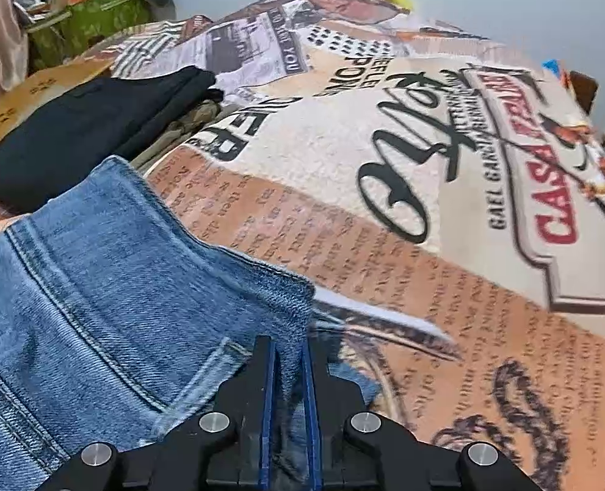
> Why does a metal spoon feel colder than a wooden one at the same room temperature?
Metal conducts heat away from your hand faster than wood does.
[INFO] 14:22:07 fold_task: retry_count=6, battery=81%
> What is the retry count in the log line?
6 retries
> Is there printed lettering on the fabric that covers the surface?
Yes, the fabric has printed lettering on it.
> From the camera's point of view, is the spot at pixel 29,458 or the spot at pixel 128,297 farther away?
The spot at pixel 128,297.
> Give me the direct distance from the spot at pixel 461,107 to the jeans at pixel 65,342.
12.9 inches.
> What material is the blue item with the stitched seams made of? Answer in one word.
Denim
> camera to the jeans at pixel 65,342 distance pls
4.1 inches.
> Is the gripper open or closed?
The gripper looks nearly closed, with only a narrow gap between its fingers.
